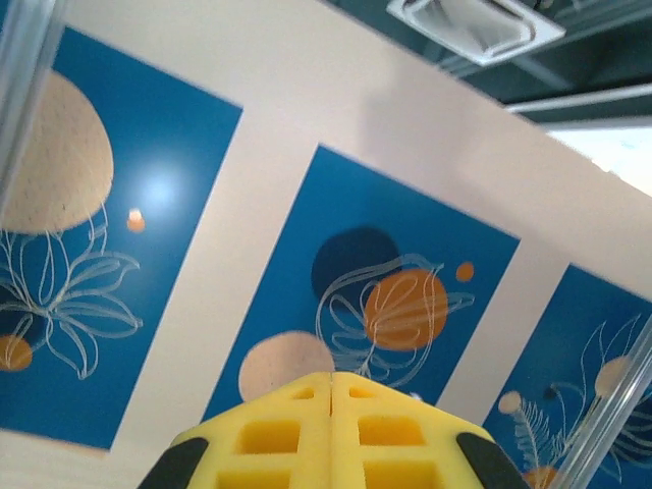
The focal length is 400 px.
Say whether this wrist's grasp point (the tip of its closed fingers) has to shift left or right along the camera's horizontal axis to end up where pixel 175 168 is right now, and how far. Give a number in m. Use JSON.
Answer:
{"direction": "left", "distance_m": 0.223}

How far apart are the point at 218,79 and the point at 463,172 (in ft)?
1.368

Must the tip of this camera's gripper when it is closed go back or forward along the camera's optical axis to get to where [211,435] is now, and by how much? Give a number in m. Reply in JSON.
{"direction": "back", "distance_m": 0.028}

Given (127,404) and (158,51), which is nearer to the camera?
(158,51)

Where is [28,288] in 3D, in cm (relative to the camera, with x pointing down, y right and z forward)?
(6.6, -44.1, 58.6)

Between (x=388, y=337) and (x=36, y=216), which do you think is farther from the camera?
(x=388, y=337)

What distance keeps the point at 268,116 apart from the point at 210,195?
0.146 metres

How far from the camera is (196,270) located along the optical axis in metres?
0.628

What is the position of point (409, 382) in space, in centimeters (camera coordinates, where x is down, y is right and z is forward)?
(26.2, 15.6, 75.6)

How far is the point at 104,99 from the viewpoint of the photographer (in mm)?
547

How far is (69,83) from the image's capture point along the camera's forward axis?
53.4 cm

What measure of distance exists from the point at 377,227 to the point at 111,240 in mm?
413

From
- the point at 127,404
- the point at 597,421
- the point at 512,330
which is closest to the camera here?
the point at 127,404

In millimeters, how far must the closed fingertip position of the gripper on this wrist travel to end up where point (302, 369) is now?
639

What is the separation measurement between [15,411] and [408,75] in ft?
2.659

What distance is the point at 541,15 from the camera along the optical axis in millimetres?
2339

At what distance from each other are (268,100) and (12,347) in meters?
0.538

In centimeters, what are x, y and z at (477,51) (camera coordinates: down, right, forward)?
(-143.6, 112.4, 296.3)

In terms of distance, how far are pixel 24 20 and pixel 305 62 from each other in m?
0.350

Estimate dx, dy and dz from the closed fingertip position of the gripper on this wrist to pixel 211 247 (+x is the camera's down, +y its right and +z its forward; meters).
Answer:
(-0.030, -0.181, 0.531)

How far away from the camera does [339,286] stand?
2.239ft

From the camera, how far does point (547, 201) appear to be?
72.5 cm

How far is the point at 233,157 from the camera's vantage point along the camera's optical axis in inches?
23.60

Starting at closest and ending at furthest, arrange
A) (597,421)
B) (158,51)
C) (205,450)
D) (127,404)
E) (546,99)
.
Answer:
(205,450) → (158,51) → (127,404) → (597,421) → (546,99)

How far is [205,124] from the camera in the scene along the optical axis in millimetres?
580

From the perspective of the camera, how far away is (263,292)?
658 mm

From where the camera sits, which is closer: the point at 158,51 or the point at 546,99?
the point at 158,51
